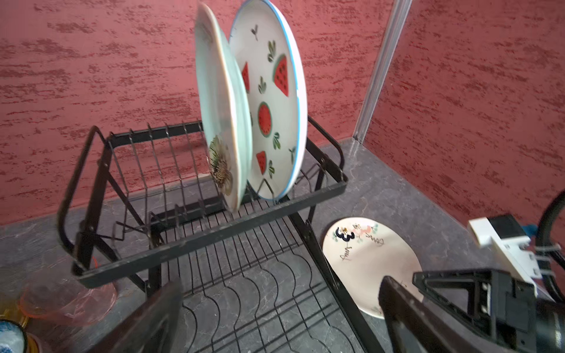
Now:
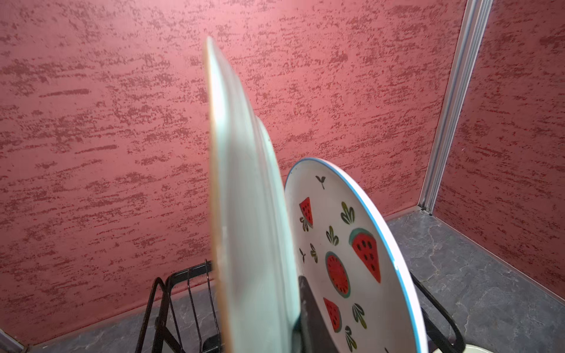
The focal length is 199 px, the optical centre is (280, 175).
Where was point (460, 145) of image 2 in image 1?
[390, 80]
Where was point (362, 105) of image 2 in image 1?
[311, 17]
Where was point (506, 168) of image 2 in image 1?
[416, 100]
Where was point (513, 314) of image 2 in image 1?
[395, 203]
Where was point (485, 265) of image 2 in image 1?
[387, 176]
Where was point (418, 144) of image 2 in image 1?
[358, 75]
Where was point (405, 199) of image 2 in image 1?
[342, 129]
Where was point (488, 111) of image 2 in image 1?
[414, 47]
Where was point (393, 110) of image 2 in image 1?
[339, 31]
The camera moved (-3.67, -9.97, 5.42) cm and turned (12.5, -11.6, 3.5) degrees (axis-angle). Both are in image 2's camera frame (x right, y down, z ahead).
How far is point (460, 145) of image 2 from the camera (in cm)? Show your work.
Same point in image 1: (390, 80)
Lens distortion: small, but non-square pixels can throw off triangulation
Depth ≈ 57.6 cm
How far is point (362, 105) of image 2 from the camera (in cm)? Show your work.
Same point in image 1: (311, 17)
Lens distortion: small, but non-square pixels can throw off triangulation
Depth ≈ 47.8 cm
